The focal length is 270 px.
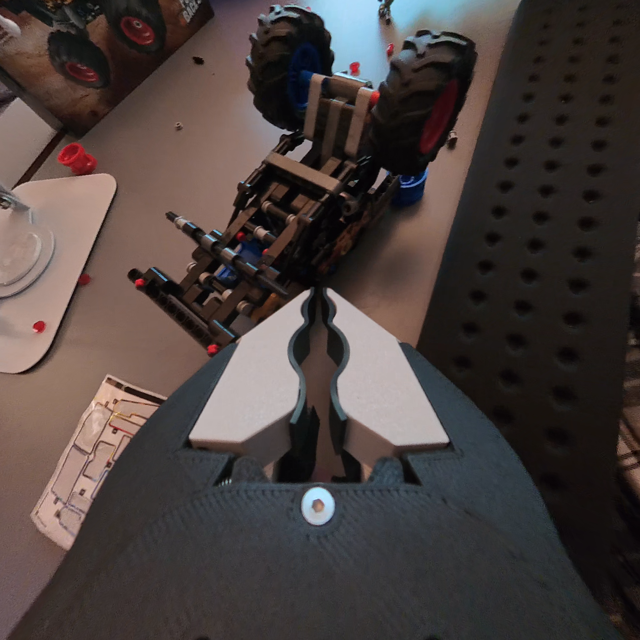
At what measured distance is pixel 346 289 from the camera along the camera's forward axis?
204 mm

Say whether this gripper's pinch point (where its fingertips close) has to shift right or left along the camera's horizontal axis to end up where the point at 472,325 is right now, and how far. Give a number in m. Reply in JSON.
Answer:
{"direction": "right", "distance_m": 0.090}

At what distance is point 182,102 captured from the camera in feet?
1.078

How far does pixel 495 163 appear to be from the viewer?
192 mm

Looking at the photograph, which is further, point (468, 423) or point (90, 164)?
point (90, 164)

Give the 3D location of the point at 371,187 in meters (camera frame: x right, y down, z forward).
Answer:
(0.031, -0.080, 0.163)

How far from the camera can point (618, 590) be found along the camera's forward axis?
13.8cm

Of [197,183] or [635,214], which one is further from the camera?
[197,183]

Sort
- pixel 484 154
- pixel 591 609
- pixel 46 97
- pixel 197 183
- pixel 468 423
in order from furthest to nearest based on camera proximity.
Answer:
pixel 46 97, pixel 197 183, pixel 484 154, pixel 468 423, pixel 591 609

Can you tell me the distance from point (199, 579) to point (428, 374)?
7.0 centimetres

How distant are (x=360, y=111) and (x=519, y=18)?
0.253 meters

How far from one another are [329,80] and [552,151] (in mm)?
161

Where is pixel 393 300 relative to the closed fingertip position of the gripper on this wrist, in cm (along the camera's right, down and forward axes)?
(5.3, 0.2, 4.2)

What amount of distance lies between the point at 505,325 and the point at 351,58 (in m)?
0.325

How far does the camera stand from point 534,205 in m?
0.174

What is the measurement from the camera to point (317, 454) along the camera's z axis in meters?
0.170

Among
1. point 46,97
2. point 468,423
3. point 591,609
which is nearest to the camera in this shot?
point 591,609

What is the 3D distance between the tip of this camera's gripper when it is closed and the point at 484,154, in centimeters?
17.1

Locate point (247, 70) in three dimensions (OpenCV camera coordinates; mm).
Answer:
(-87, -300, 323)

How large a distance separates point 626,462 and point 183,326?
25.5 cm

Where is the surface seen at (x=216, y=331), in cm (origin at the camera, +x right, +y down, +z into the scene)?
(-5.5, 0.6, 14.2)

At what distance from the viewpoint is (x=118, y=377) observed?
8.59 inches

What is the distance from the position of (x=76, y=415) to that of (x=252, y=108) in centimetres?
34.3

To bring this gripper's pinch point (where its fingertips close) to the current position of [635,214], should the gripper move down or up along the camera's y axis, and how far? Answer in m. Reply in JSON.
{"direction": "up", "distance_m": 0.047}

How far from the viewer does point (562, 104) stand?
194 mm

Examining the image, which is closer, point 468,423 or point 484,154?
point 468,423

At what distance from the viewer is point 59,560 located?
18.0 cm
